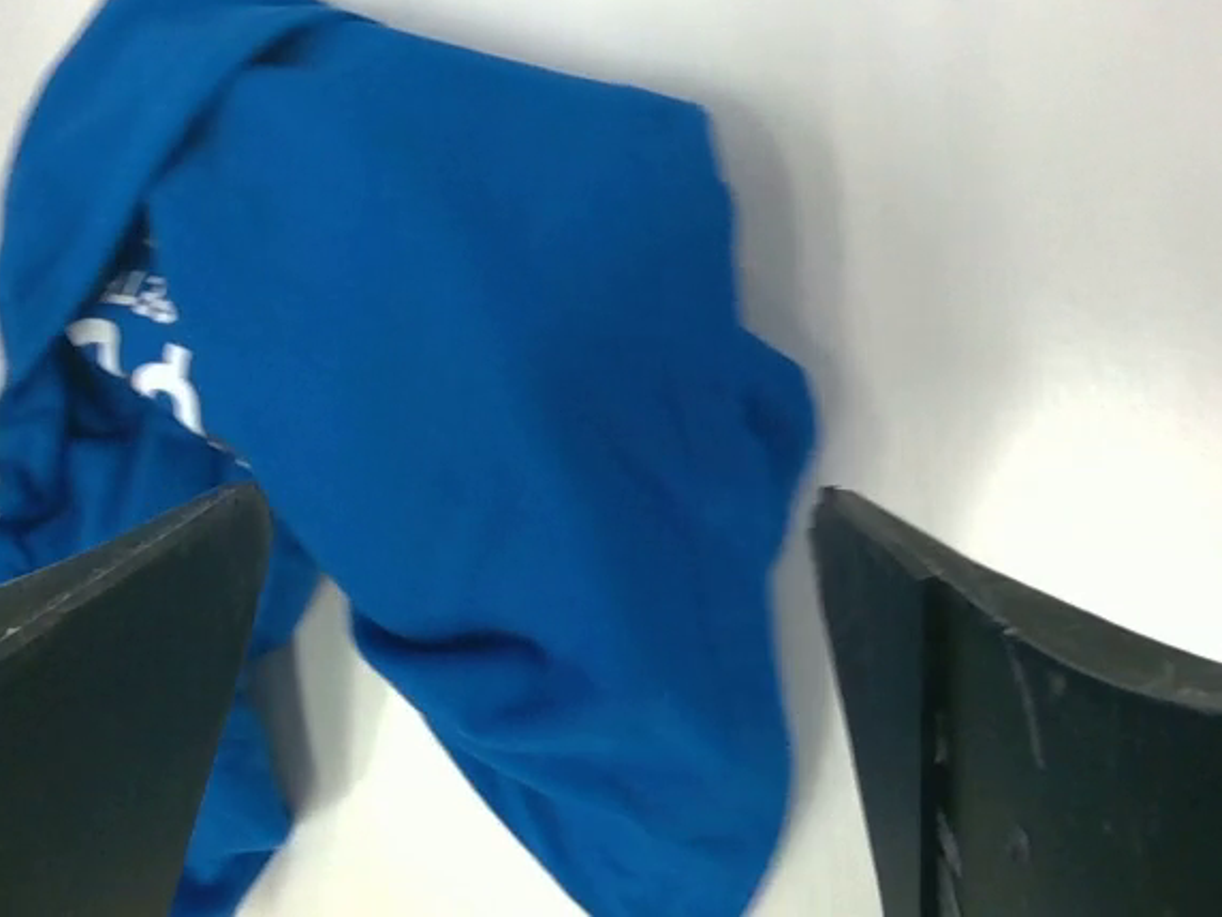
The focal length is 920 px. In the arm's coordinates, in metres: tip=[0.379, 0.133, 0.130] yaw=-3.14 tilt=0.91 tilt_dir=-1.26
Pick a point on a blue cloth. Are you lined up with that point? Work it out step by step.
Blue cloth: pixel (483, 426)
Spot straight below the gripper: (656, 468)
Offset right in the picture ≈ -0.039 m
Offset up in the picture ≈ 0.010 m
Picture right, in the arm's axes = (cos(yaw), sin(yaw)) = (cos(-3.14), sin(-3.14)) = (-1.000, -0.002)
Picture up, in the arm's axes = (-sin(yaw), cos(yaw)) = (0.002, -1.000)
Move = offset right * picture right + offset up * picture up = -0.039 * (-1.000, -0.002) + 0.010 * (0.002, -1.000) = (0.039, -0.010) m
Goal = tip + move = (0.379, 0.133) + (0.039, -0.010) = (0.418, 0.123) m
Distance to move = sqrt(0.039^2 + (-0.010)^2) = 0.040 m
Lined up (within 0.02 m)? 0.040 >= 0.02, so no
